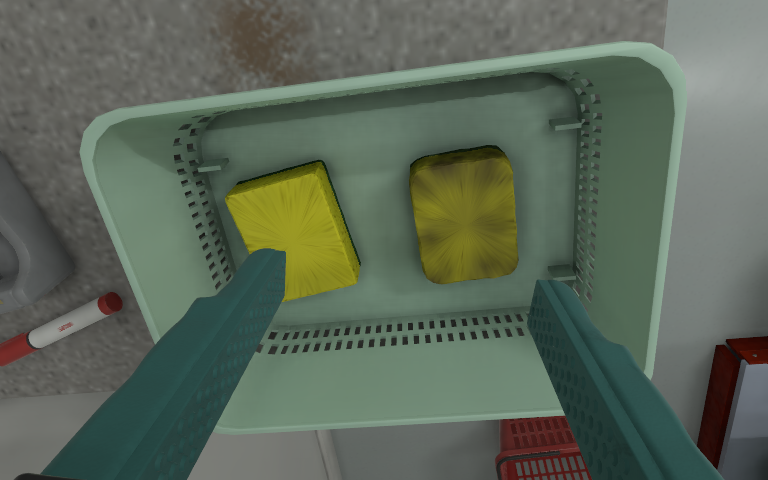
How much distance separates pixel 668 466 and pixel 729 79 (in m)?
1.333

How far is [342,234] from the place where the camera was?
0.357m

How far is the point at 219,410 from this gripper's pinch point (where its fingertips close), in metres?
0.074

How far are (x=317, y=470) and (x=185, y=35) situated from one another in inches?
57.98

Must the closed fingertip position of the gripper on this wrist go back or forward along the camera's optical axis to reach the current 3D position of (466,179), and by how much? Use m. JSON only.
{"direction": "forward", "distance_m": 0.159}

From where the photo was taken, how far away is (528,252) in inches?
14.99

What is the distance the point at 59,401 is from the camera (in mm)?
559

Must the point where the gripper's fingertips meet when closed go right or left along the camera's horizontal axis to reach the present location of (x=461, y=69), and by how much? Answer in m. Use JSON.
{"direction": "right", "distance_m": 0.028}

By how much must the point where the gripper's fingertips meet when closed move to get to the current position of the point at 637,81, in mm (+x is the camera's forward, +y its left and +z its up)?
(89, -120, 96)

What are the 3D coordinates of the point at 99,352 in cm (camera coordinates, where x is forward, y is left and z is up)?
(45.0, 25.2, -10.0)

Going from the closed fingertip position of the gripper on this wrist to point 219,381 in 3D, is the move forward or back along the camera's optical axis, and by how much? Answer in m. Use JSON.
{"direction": "back", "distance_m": 0.057}

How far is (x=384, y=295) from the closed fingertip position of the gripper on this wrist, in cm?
23.9

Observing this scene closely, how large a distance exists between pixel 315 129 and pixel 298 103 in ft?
0.067

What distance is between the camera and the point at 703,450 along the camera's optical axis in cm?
158.6

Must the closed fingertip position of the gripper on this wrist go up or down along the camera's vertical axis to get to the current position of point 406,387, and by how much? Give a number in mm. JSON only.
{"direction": "down", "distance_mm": 88}

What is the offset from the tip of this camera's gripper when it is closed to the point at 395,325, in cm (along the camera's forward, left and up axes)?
(23.8, -0.1, -5.3)

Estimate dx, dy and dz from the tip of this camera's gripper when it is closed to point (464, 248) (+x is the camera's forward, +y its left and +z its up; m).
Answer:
(0.181, -0.047, 0.010)

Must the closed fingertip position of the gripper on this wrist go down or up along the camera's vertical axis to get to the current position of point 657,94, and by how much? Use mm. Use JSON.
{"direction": "up", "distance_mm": 87}

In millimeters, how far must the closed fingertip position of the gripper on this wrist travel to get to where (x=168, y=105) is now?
164

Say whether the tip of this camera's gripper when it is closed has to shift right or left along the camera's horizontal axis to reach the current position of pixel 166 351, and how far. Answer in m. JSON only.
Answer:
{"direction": "left", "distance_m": 0.053}
